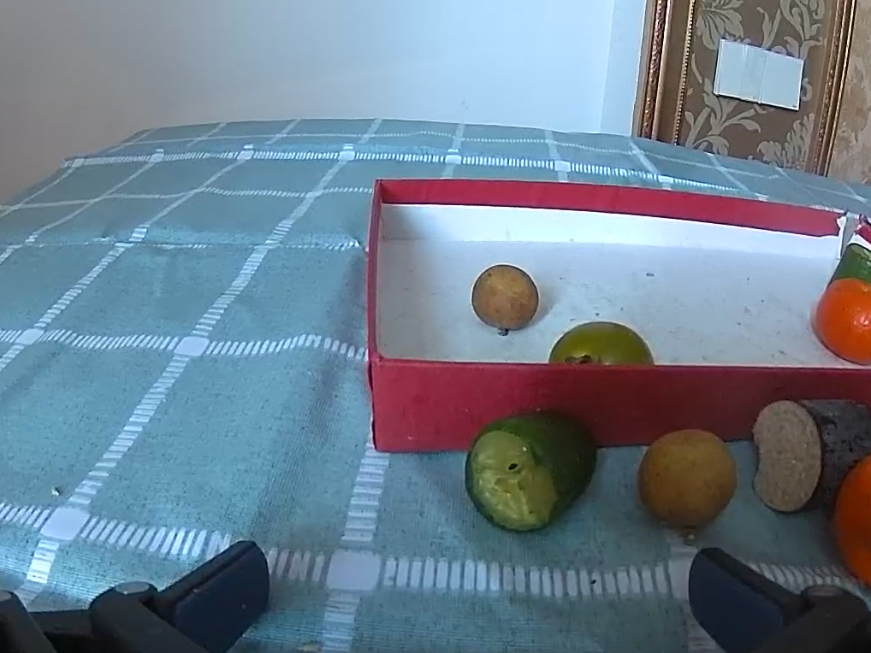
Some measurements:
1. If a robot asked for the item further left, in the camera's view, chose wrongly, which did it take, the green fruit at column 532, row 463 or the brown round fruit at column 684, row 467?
The brown round fruit.
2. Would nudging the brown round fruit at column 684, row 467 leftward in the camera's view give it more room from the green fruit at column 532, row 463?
No.
